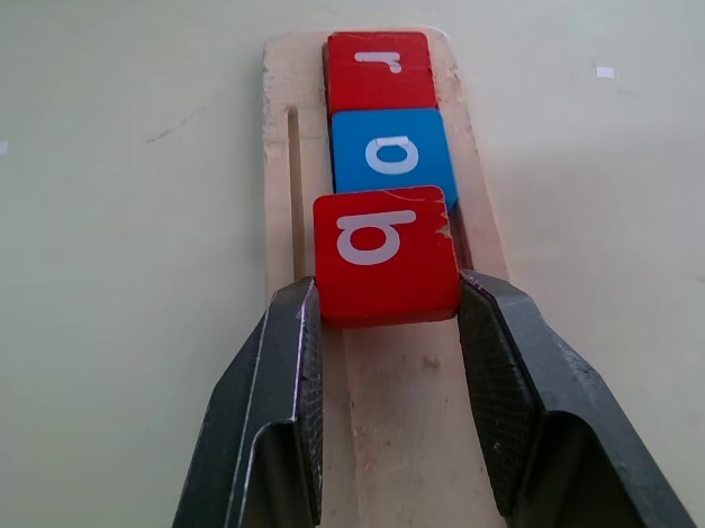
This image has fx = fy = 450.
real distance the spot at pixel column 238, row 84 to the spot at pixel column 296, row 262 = 6.5 centimetres
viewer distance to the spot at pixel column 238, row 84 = 13.7 centimetres
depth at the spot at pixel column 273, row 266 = 11.0 centimetres
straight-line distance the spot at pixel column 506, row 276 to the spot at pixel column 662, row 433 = 4.7 centimetres
